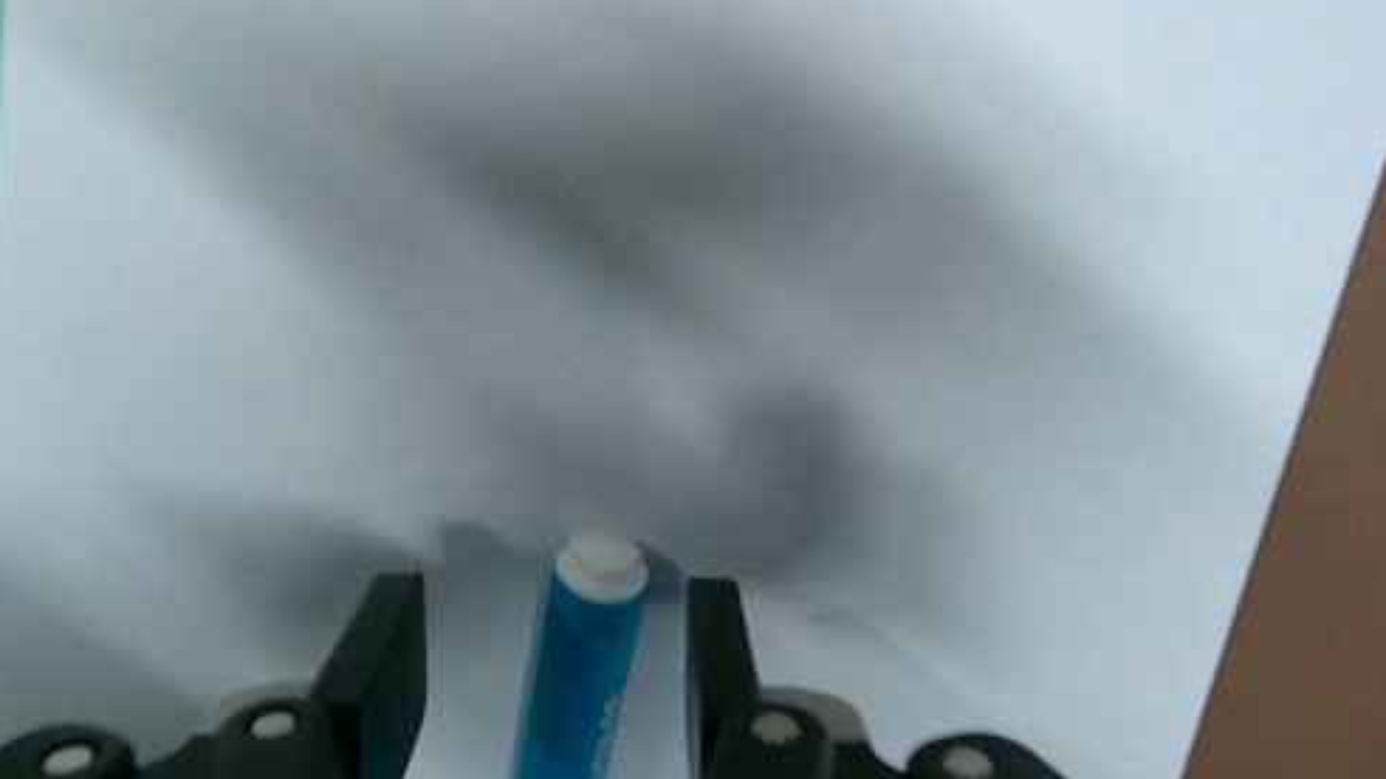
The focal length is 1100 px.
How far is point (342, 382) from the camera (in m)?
0.179
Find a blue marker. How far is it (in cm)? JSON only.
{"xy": [585, 625], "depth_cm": 17.4}
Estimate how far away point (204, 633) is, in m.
0.191
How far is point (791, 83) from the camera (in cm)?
16.5
